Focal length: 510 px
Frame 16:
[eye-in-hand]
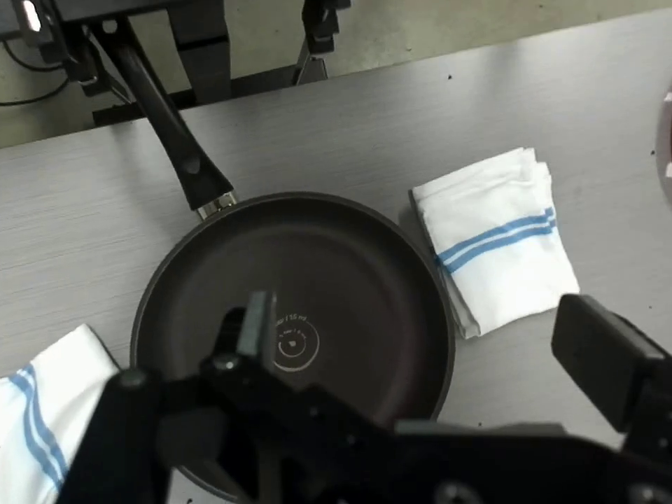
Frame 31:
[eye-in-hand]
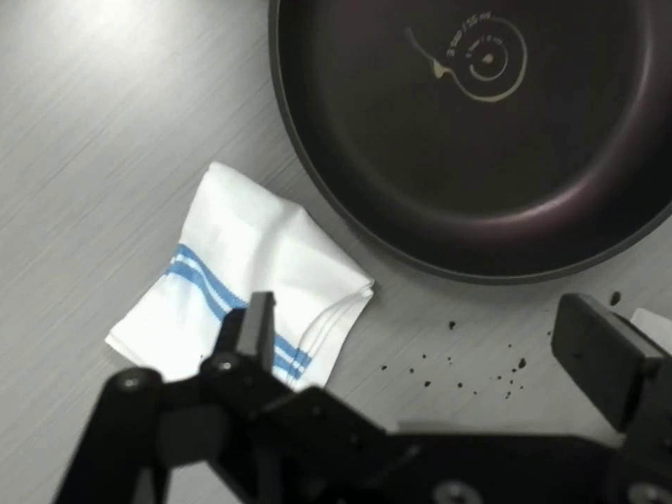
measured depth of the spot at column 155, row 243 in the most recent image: 37.3 centimetres.
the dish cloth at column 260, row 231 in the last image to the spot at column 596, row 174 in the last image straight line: 25.3 centimetres.
